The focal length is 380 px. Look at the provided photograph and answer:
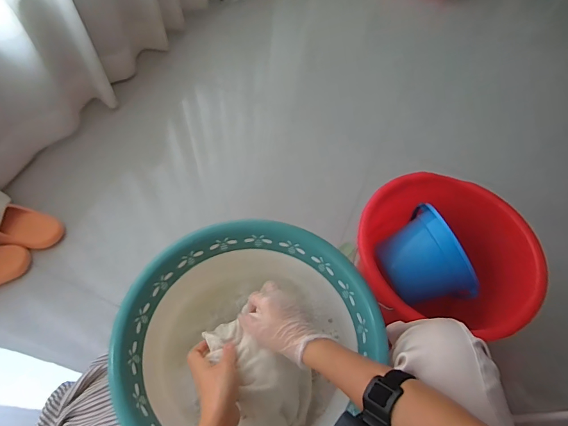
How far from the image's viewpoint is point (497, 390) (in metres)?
0.413

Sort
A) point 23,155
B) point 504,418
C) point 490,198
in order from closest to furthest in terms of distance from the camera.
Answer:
point 504,418 → point 490,198 → point 23,155

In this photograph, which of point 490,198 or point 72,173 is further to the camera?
point 72,173

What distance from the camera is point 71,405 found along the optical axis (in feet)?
2.479

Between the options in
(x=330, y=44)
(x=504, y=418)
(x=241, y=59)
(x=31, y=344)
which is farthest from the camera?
(x=330, y=44)

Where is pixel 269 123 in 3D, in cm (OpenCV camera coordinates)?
(-9.7, -58.6, 252.3)

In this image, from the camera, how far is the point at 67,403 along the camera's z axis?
75.5cm

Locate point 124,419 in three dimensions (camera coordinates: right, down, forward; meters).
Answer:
(-0.202, 0.262, 0.459)

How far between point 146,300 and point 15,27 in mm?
798

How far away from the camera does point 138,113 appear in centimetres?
144.4

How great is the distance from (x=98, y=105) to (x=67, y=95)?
0.136 meters

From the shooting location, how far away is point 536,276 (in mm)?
685

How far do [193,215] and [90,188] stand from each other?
0.840m

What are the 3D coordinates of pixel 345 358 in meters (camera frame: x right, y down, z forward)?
(0.074, 0.175, 0.444)

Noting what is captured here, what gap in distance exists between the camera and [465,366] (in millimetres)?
412

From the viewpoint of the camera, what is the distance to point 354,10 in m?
2.191

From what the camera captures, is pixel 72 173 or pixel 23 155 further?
pixel 72 173

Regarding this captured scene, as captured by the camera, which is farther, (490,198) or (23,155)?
(23,155)

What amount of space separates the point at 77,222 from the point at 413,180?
1.087 m

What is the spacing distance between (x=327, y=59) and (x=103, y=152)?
5.096 ft

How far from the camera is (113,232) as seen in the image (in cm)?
145.8

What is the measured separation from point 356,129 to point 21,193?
1954mm

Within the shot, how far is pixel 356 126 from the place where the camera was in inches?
98.56
